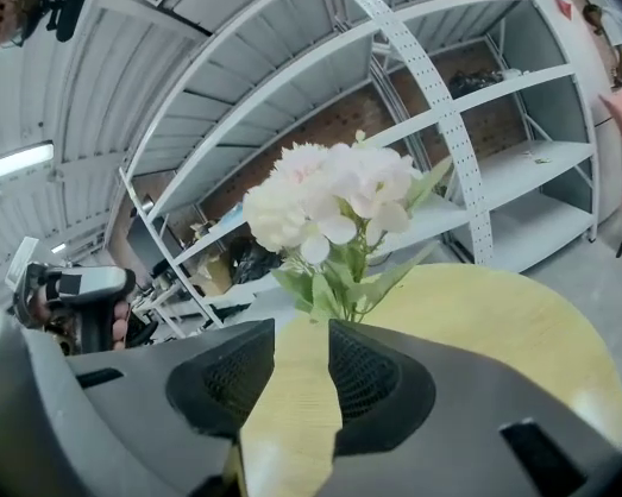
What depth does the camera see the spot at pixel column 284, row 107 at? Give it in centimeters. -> 84.8 cm.
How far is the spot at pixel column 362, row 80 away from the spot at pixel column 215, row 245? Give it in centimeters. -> 196.0 cm.
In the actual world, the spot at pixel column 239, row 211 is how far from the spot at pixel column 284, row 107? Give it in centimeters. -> 66.2 cm.
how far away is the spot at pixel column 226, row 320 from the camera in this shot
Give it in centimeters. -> 216.9 cm.
